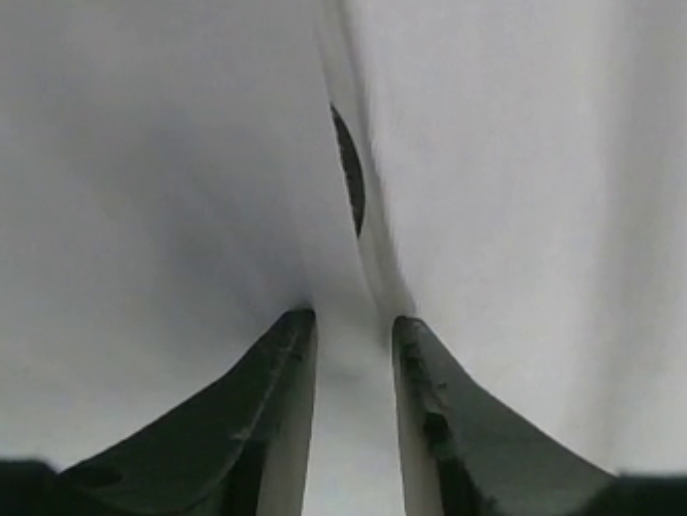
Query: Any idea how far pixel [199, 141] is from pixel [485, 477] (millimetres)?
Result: 77 millimeters.
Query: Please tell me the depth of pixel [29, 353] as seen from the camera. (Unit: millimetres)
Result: 143 millimeters.
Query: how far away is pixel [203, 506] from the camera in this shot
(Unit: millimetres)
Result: 64 millimeters.
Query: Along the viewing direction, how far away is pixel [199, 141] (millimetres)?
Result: 131 millimeters.
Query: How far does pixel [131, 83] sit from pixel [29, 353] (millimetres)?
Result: 53 millimeters.
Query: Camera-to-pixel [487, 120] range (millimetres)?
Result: 139 millimeters.
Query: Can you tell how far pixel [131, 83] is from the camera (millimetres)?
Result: 123 millimeters.
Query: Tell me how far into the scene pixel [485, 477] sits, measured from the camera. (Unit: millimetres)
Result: 76 millimeters.
